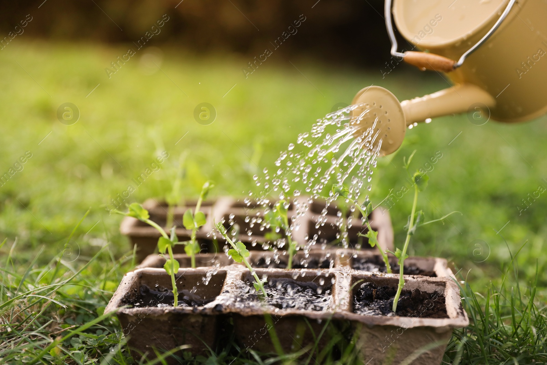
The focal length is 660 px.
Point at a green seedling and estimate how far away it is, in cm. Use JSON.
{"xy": [412, 222], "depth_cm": 46.6}
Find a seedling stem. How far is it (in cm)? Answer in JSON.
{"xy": [405, 248], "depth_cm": 45.3}
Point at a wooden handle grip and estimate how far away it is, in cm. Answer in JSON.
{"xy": [429, 61], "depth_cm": 47.9}
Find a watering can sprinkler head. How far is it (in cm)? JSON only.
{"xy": [409, 111], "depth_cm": 48.1}
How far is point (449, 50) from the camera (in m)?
0.50
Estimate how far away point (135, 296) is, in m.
0.47
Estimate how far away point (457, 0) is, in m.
0.52
